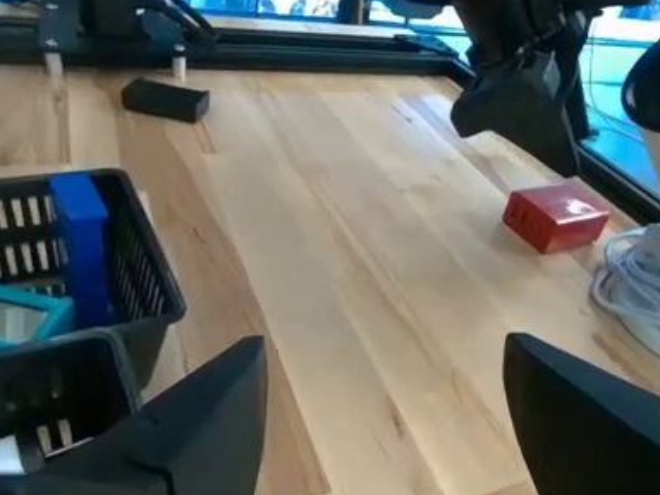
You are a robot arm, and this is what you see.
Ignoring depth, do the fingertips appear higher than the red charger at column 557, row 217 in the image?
No.

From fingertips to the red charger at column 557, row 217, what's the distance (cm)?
29.4 centimeters.

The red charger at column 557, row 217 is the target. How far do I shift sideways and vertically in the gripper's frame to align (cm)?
13.0 centimeters right / 4.8 centimeters down.

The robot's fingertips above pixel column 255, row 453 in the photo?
Yes.

